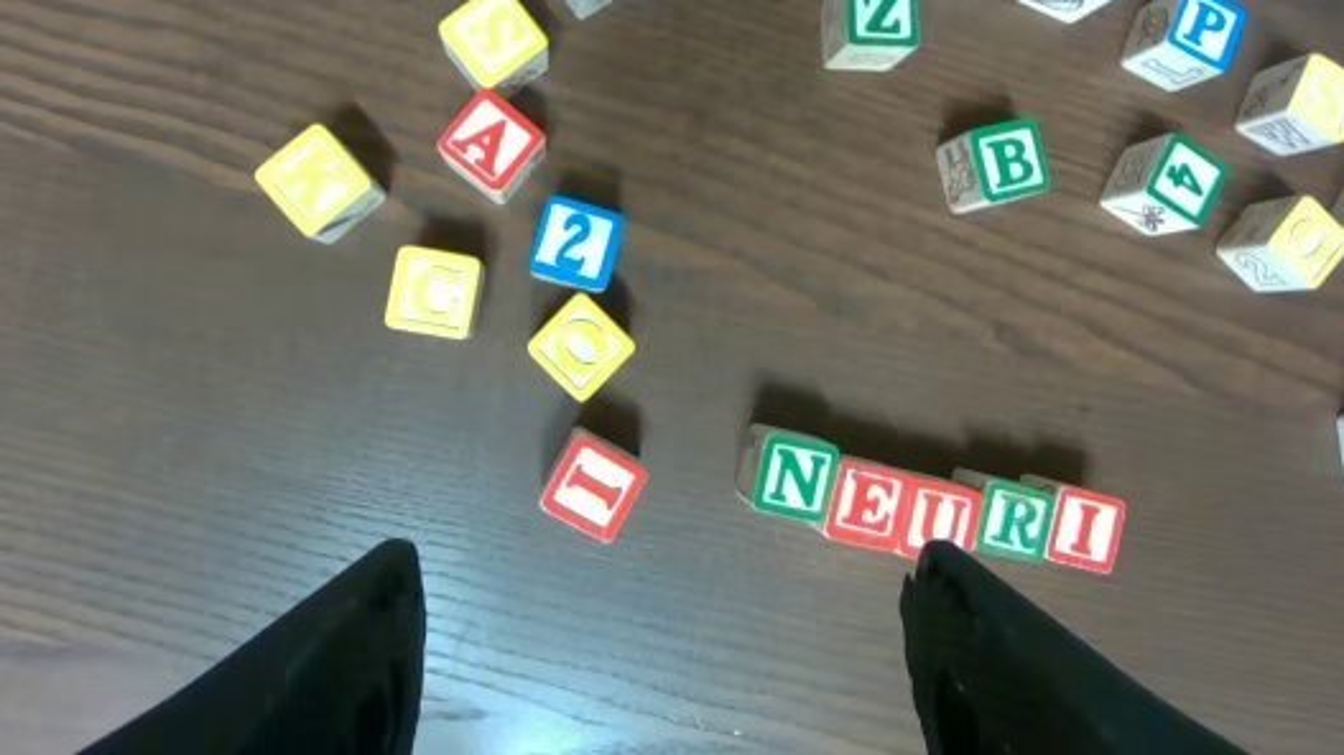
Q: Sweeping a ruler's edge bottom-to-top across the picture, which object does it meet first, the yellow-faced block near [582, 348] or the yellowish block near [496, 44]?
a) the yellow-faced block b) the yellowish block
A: a
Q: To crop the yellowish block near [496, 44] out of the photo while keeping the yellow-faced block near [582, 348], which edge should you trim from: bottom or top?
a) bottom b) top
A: b
